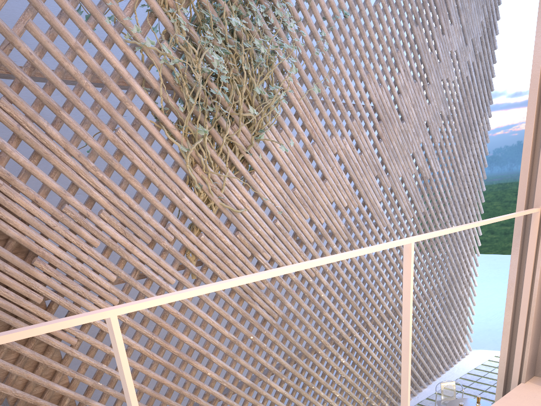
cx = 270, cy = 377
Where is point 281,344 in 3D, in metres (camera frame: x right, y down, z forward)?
(0.07, -0.21, 2.71)

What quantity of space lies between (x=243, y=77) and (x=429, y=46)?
2.13 metres

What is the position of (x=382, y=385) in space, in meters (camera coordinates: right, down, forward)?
(1.01, 0.07, 3.92)

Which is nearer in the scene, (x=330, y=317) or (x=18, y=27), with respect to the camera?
(x=18, y=27)

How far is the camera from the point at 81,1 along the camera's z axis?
62.0 inches

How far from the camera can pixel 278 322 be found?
4.51 m

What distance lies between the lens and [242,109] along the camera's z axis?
2128 mm

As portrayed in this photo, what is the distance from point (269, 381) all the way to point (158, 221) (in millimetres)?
1701

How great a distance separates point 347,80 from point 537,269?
2176 millimetres

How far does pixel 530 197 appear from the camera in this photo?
44.9 inches

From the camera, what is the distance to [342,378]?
3.41 m

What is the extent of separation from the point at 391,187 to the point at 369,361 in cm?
134

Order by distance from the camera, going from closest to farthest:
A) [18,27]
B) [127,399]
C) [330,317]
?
[127,399]
[18,27]
[330,317]

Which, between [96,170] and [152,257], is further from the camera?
[152,257]

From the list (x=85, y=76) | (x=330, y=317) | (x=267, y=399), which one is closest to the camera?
(x=85, y=76)

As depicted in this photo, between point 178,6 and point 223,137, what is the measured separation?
509mm

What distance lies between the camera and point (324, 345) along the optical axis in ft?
10.1

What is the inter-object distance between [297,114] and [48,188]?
154cm

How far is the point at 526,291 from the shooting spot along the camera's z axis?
120 centimetres

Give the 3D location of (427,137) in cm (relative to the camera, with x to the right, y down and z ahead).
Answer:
(127, -194, 352)

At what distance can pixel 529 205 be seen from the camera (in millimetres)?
1147

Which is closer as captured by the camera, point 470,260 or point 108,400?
point 108,400

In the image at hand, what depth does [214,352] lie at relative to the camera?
7.95 ft
